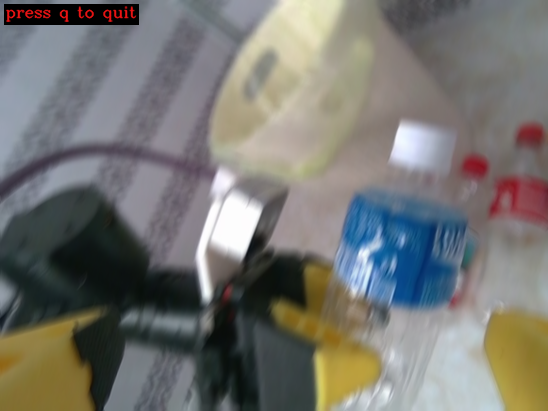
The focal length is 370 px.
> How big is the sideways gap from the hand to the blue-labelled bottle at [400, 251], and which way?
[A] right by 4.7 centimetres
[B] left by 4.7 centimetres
A
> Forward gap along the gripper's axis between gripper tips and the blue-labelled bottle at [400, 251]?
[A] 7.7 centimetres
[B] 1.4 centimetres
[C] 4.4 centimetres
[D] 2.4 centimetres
A
